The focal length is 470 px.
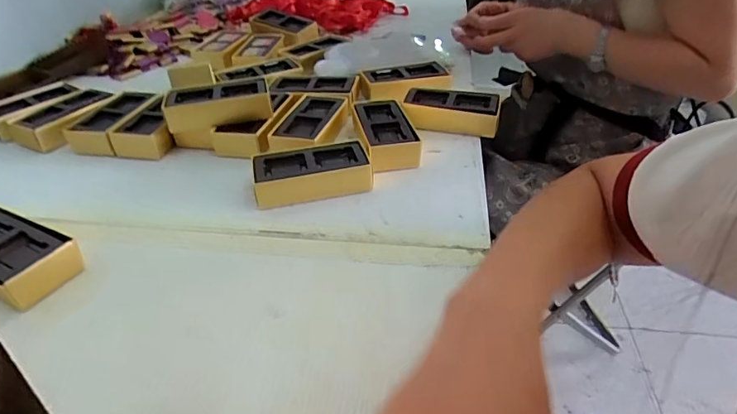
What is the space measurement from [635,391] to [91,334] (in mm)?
1137

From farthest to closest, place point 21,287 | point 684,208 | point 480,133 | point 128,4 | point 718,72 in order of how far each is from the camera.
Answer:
1. point 128,4
2. point 718,72
3. point 480,133
4. point 21,287
5. point 684,208

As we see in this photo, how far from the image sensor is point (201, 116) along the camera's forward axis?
0.52 m

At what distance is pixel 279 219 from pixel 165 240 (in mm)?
104

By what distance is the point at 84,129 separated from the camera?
0.54m

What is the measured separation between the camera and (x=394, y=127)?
1.748ft

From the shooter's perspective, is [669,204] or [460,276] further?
[460,276]

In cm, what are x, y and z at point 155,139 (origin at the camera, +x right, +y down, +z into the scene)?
(-23.8, -7.5, 52.7)

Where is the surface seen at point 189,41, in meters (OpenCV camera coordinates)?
(-0.320, -0.294, 0.843)

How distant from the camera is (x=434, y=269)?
388 millimetres

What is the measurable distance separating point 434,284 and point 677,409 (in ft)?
3.26

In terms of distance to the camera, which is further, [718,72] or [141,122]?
[718,72]

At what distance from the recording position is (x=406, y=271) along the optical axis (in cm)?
38.7

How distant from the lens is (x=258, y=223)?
1.440 ft

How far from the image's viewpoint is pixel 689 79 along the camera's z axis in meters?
0.68

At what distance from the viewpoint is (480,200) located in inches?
17.97

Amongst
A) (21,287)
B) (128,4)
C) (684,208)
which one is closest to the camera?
(684,208)

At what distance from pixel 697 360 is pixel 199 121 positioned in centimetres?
123.0

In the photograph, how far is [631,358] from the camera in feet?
3.72

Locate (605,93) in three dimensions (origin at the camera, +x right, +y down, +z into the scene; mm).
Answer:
(387, -185, 773)

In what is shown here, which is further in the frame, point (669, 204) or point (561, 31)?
point (561, 31)

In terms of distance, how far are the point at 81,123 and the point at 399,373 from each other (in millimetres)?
474

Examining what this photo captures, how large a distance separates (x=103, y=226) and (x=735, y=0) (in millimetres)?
792
